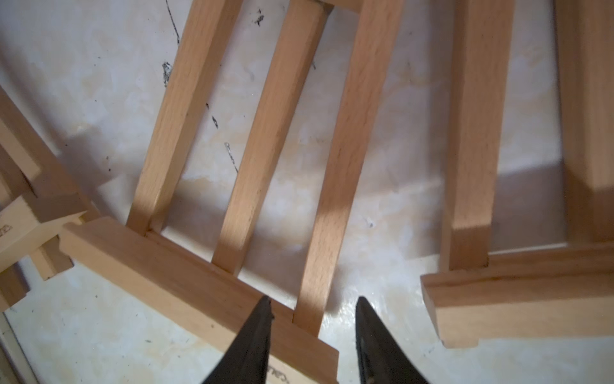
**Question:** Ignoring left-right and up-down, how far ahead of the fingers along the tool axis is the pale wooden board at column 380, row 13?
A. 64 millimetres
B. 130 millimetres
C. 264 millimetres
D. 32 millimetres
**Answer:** A.

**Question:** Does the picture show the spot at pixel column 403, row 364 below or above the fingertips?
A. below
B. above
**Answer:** A.

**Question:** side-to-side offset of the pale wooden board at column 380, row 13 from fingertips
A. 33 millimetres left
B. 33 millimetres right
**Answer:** B.

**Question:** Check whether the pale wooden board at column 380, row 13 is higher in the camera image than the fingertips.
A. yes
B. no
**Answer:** A.

